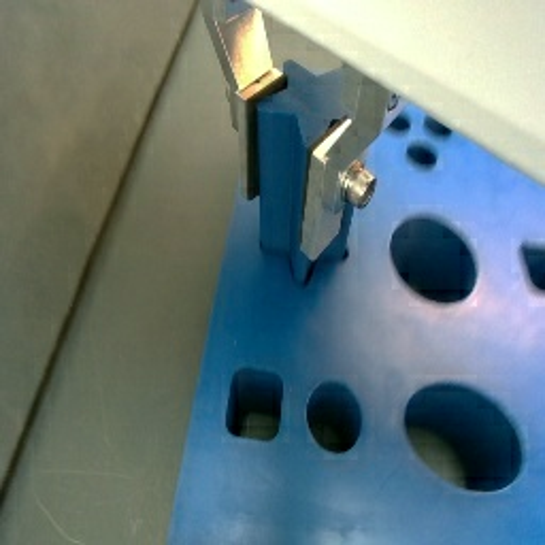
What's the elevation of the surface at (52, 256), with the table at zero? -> about 0.9in
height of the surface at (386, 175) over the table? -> about 2.0in
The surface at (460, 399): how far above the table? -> about 1.6in
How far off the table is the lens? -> about 7.5in
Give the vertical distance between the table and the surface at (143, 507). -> about 0.0in
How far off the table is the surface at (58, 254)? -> about 0.8in
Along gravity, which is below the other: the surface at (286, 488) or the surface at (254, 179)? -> the surface at (286, 488)
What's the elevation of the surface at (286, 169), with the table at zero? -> about 3.7in
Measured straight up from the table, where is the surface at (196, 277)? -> about 0.0in
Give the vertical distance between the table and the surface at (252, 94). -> about 4.5in
